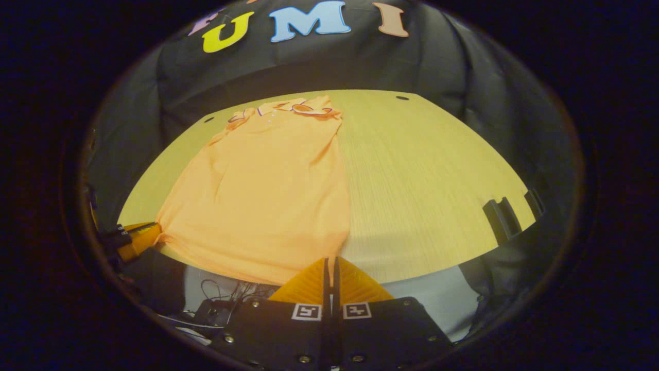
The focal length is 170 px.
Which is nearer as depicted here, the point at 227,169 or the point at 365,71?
the point at 227,169

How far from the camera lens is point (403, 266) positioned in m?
0.137

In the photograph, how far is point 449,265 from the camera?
127mm

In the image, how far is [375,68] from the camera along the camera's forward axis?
0.516 metres

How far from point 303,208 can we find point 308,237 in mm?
42

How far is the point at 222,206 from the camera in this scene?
0.194 metres

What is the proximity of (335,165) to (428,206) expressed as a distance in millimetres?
146

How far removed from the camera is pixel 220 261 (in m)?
0.140

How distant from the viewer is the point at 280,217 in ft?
0.601

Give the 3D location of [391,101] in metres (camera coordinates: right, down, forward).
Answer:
(0.218, -0.356, 0.475)

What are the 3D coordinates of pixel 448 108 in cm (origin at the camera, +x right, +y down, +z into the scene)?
(58.1, -45.1, 55.5)

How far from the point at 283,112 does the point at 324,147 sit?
26.6 centimetres

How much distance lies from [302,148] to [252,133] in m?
0.169

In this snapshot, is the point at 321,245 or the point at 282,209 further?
the point at 282,209

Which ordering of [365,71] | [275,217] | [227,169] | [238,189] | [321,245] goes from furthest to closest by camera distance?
[365,71] > [227,169] > [238,189] > [275,217] > [321,245]

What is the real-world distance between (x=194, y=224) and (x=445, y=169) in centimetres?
40.5

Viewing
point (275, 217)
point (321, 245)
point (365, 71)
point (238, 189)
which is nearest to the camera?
point (321, 245)

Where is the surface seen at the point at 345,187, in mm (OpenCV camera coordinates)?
(19, -4, 212)

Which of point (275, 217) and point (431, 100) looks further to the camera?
point (431, 100)

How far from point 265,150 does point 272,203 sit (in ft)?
0.454

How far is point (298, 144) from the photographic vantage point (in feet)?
0.936

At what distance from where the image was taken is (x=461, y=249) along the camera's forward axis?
13.6cm

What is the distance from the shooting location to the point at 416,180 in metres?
0.215
